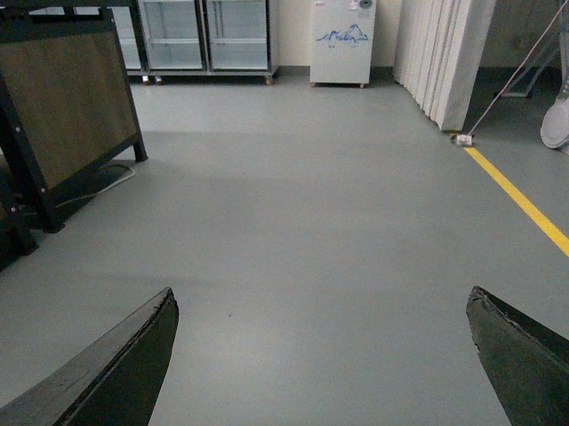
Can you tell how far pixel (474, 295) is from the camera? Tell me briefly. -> Along the camera's viewing axis, pixel (474, 295) is 9.6 cm out.
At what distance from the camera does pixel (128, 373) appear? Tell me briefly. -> Pixel (128, 373) has a depth from the camera of 7.7 cm.
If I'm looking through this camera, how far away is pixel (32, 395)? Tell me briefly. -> From the viewpoint of this photo, pixel (32, 395) is 6.4 cm away.
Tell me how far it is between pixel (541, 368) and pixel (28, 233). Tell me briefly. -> The actual distance between pixel (541, 368) and pixel (28, 233) is close to 130.1 cm.
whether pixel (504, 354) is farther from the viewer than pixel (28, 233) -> No.
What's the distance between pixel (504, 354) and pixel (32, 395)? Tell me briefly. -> Pixel (504, 354) and pixel (32, 395) are 9.9 cm apart.
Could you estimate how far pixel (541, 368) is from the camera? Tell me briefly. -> The depth of pixel (541, 368) is 7.2 cm.
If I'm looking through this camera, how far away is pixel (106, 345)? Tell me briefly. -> Seen from the camera, pixel (106, 345) lies at a depth of 7.6 cm.
